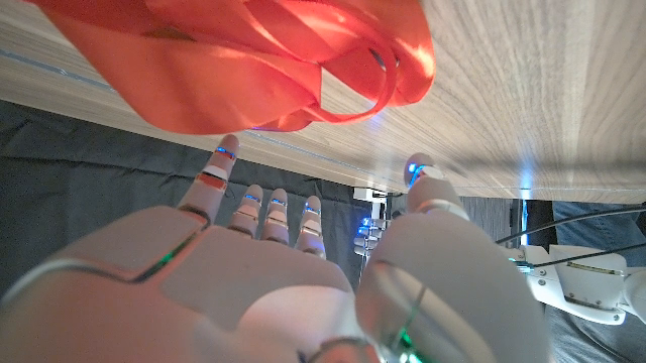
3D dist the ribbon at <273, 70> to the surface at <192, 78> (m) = 0.033
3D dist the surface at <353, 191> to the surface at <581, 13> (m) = 0.963
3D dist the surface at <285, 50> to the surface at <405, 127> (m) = 0.201
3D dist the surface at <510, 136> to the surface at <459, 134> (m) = 0.050
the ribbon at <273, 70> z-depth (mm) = 101
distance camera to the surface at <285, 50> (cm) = 10.2
